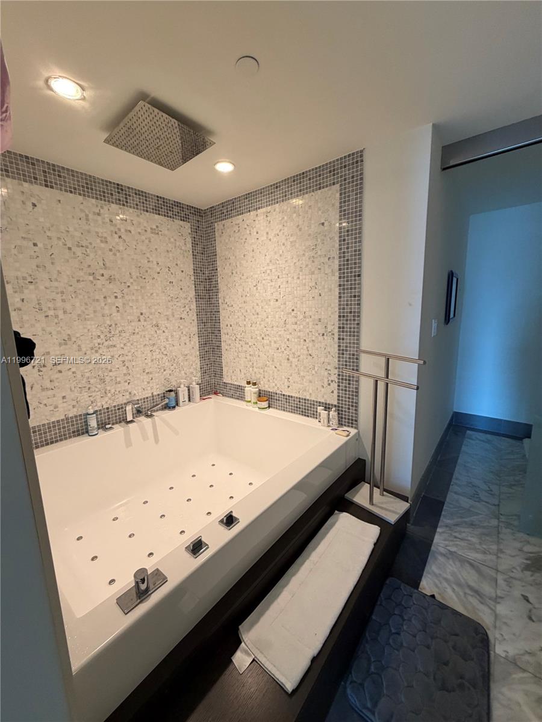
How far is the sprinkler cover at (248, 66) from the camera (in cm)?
109.3
